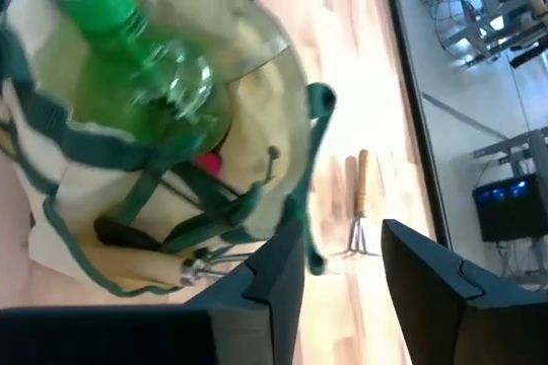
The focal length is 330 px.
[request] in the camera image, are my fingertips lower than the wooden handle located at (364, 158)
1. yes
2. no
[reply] 1.
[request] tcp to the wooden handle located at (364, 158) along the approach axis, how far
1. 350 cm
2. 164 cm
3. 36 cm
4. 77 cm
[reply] 3.
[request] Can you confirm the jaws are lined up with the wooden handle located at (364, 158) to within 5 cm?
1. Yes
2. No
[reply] 2.
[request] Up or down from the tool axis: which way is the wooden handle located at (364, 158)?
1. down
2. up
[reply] 1.
